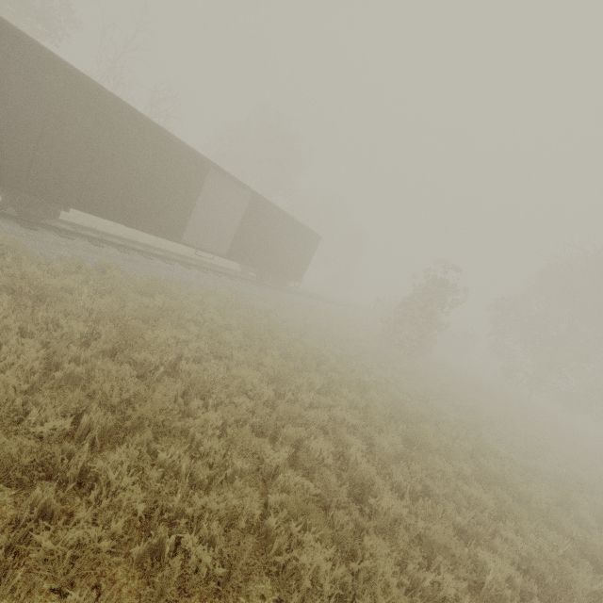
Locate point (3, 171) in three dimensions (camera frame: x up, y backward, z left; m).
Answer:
(3.47, -8.01, 7.92)

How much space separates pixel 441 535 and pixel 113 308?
25.3 ft

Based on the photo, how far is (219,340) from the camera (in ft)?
28.0

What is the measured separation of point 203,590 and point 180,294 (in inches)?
381

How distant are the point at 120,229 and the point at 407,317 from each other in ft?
58.4

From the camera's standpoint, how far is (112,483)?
3512 mm

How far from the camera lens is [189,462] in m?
4.46

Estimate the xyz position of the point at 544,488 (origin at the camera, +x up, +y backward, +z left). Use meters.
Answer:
(-5.22, -8.42, -6.78)

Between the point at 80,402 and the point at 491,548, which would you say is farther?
the point at 491,548

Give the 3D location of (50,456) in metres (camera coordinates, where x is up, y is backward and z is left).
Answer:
(-1.75, -3.41, 2.84)

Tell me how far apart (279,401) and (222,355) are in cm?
202

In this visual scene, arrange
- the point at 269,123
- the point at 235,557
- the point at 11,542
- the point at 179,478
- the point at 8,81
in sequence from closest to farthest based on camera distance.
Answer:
the point at 11,542
the point at 235,557
the point at 179,478
the point at 8,81
the point at 269,123

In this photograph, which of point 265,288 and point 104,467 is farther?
point 265,288

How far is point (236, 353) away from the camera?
845 cm

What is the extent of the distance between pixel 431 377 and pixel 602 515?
31.0 feet

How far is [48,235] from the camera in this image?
31.9 ft

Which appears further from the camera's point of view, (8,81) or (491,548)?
(8,81)

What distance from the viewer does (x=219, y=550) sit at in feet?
11.0

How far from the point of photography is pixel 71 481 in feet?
10.9

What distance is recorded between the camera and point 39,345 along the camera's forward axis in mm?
5020

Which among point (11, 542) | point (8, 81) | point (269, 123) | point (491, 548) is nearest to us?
point (11, 542)

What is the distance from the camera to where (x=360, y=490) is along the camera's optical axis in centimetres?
533

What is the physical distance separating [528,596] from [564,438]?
61.1 feet
